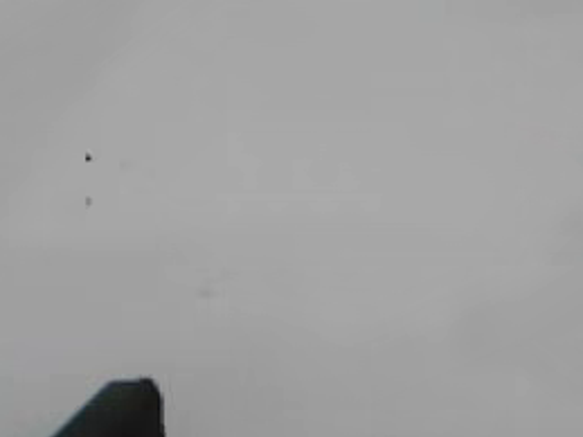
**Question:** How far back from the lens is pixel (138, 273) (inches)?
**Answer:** 16.5 in

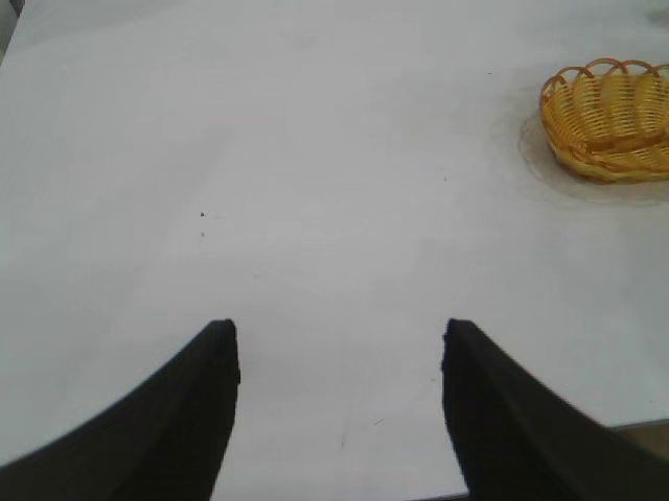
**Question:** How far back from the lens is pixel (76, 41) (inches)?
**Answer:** 22.4 in

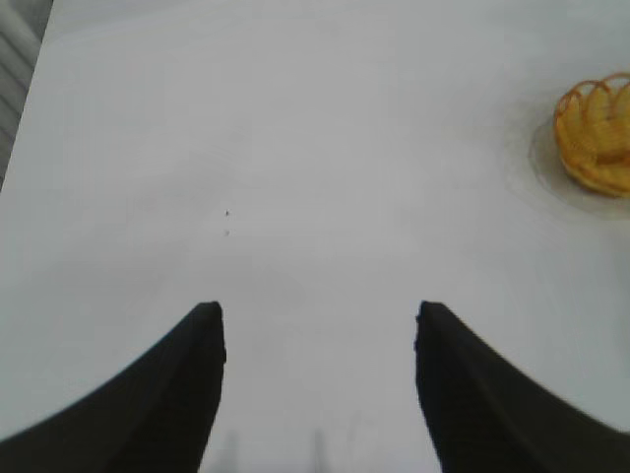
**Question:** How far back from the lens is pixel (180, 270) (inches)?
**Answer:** 16.7 in

